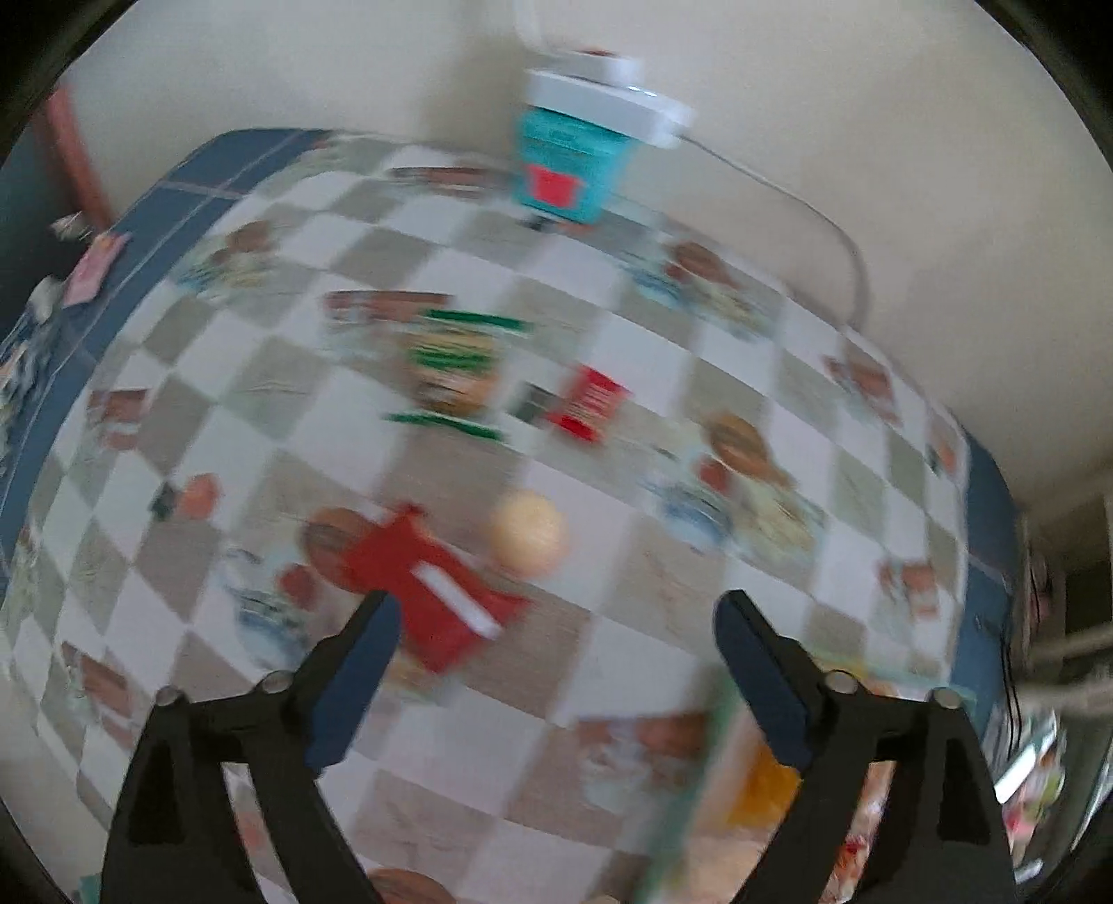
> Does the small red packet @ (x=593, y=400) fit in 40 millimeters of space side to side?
yep
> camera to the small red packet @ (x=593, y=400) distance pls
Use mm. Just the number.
233
